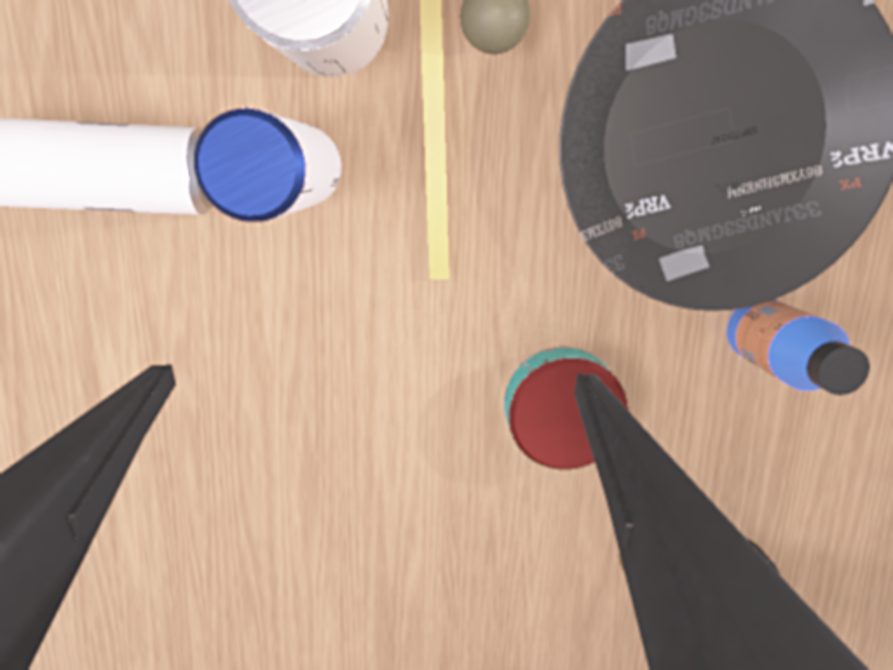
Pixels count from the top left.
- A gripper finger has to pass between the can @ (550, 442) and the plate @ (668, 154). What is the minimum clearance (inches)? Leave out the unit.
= 2.2
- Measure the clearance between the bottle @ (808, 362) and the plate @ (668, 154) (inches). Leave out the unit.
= 0.2
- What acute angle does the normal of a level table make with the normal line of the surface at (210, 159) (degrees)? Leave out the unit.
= 0
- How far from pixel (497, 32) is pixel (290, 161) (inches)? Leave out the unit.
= 6.3
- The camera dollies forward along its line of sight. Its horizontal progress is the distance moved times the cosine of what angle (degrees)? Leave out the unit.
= 75
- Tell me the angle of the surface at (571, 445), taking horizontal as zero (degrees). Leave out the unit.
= 0
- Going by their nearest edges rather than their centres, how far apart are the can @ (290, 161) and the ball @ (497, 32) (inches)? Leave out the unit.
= 4.2
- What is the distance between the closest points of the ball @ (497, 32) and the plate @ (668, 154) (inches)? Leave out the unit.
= 1.4
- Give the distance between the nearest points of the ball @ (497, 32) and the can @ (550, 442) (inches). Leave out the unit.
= 7.9
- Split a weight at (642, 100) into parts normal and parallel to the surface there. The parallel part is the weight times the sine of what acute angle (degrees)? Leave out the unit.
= 0
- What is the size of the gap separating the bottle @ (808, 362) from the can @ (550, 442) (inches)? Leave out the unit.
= 3.5
